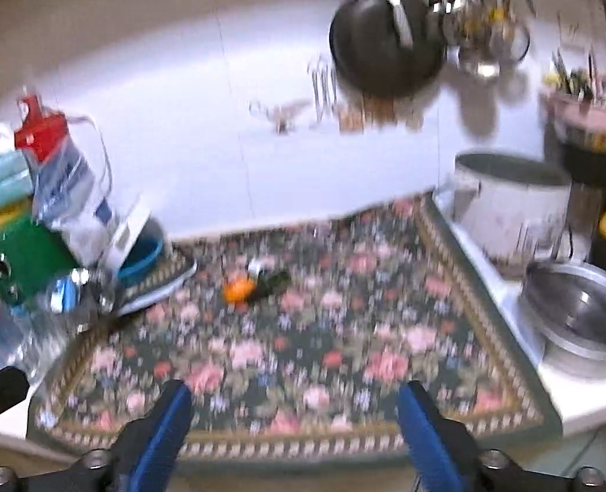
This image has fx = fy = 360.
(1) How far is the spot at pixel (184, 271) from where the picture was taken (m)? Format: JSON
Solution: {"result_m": 0.708}
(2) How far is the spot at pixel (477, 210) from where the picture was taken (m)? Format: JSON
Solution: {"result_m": 0.566}
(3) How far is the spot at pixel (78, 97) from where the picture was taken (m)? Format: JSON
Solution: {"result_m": 0.638}
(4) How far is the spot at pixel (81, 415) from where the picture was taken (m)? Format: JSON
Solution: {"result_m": 0.394}
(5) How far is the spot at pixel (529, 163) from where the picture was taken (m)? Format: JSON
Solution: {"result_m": 0.600}
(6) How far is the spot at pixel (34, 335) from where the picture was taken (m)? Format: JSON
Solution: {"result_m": 0.437}
